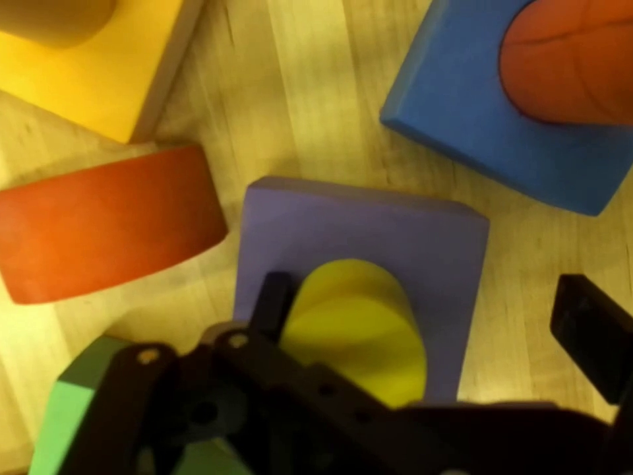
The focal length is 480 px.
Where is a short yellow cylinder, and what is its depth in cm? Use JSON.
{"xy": [356, 336], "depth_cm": 12.2}
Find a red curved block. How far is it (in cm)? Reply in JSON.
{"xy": [102, 228], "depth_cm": 14.7}
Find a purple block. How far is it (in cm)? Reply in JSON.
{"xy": [366, 223], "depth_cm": 15.1}
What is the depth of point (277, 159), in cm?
18.4
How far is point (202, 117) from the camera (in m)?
0.179
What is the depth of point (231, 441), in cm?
11.3
